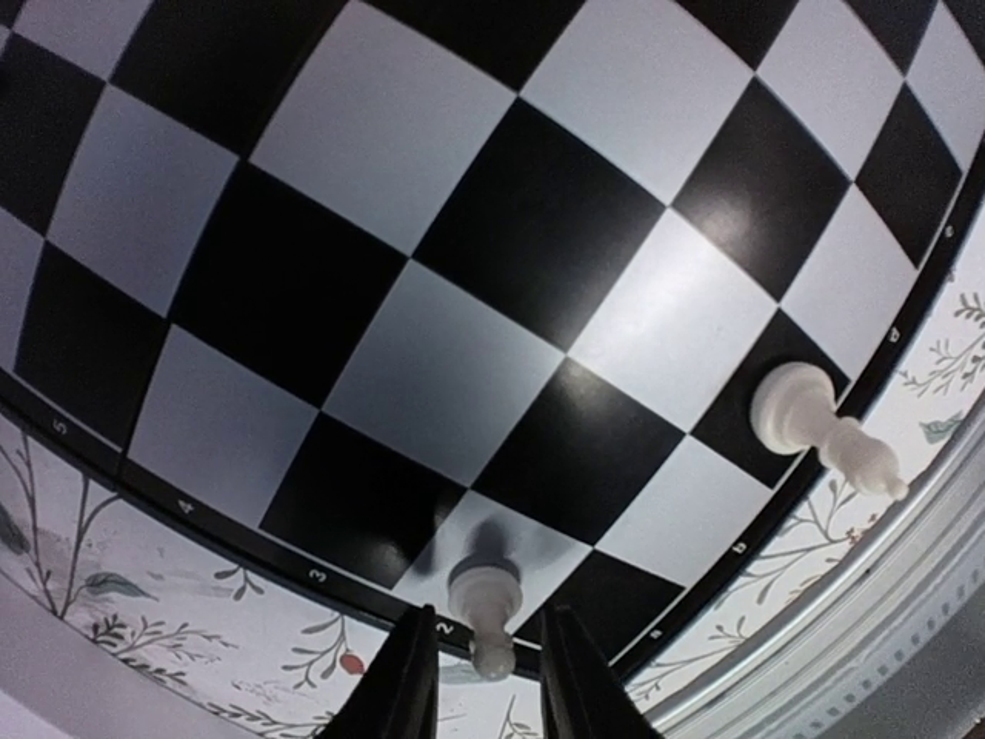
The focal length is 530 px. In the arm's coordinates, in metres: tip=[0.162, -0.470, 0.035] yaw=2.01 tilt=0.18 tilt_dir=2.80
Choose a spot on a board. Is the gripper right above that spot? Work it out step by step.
Board: at (464, 291)
Going straight down, the gripper lands at: (490, 627)
Error right in the picture ≈ -0.003 m
Error up in the picture ≈ 0.062 m
Picture right, in the arm's axes = (cos(yaw), sin(yaw)) = (cos(2.01), sin(2.01)) = (-0.425, 0.905)
Picture up, in the arm's axes = (-sin(yaw), cos(yaw)) = (-0.905, -0.425)
Move = error right * picture right + error up * picture up = -0.003 * (-0.425, 0.905) + 0.062 * (-0.905, -0.425) = (-0.055, -0.029) m
Goal = tip + move = (0.162, -0.470) + (-0.055, -0.029) = (0.107, -0.499) m
Distance to move = sqrt((-0.055)^2 + (-0.029)^2) = 0.062 m
Lined up (within 0.02 m)? 0.062 >= 0.02, so no
